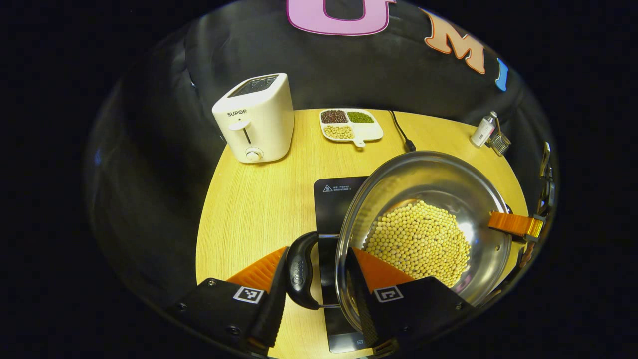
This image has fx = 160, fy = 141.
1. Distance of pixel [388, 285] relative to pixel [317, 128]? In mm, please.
It's about 411 mm.
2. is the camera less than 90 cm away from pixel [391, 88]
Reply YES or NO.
YES
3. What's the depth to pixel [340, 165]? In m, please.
0.327 m or so.
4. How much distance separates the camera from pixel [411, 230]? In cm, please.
I'd estimate 17.4 cm.
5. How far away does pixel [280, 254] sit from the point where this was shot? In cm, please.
Maybe 11.9 cm.
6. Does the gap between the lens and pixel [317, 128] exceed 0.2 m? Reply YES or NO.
YES
